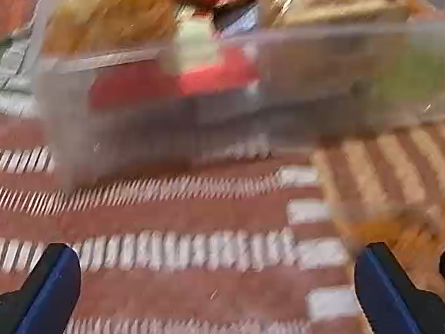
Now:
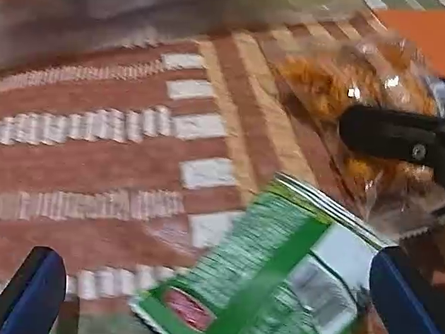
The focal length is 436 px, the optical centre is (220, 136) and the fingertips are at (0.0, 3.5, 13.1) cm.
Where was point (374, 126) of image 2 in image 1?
out of view
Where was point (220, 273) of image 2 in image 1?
out of view
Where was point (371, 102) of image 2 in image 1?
out of view
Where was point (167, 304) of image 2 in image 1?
out of view
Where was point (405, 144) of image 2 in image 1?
out of view
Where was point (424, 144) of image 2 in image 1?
out of view
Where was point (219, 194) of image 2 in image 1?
[345, 325]
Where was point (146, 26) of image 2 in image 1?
[257, 134]
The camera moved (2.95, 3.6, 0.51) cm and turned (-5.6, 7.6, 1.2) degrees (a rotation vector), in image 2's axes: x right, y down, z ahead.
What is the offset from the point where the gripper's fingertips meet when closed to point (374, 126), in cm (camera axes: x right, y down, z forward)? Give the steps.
Same point in image 1: out of view, so can't triangulate
Estimated depth ≈ 14.6 cm
Right of the camera ≈ 5.4 cm
Down from the camera ≈ -0.3 cm
Offset = (right, down, depth) - fingertips = (5.4, -0.3, 14.6) - (0.0, 3.5, 13.1) = (5.4, -3.8, 1.5) cm
If I closed now, would that point be between the fingertips? no
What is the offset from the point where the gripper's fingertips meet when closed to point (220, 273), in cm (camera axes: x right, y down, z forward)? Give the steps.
Same point in image 1: out of view, so can't triangulate
Estimated depth ≈ 12.5 cm
Right of the camera ≈ 0.0 cm
Down from the camera ≈ 4.1 cm
Offset = (right, down, depth) - fingertips = (0.0, 4.1, 12.5) - (0.0, 3.5, 13.1) = (0.0, 0.6, -0.6) cm
If I closed now, would that point be between the fingertips? yes
